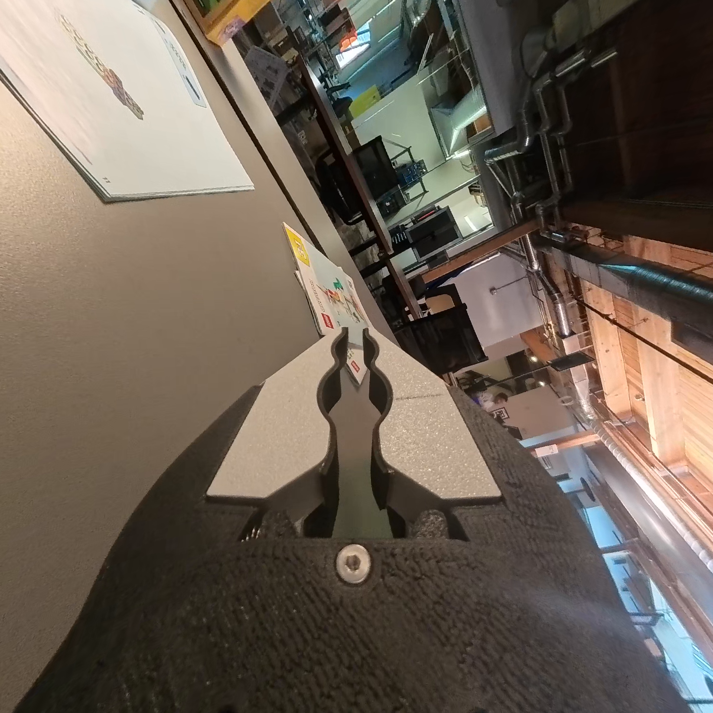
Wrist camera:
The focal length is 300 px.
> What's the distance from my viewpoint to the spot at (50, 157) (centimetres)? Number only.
11.3
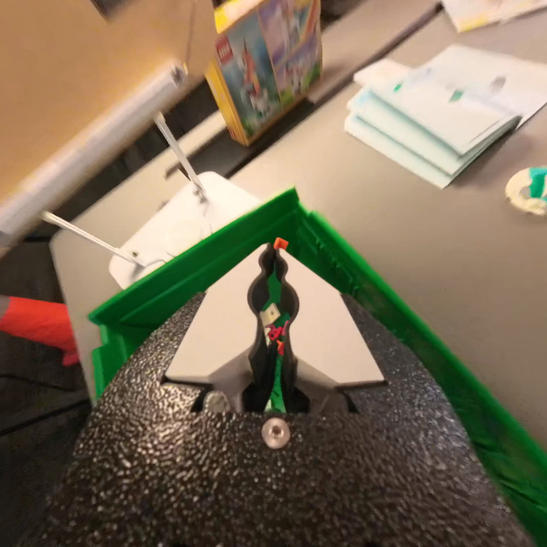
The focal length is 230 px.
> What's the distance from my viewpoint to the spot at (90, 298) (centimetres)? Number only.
34.5
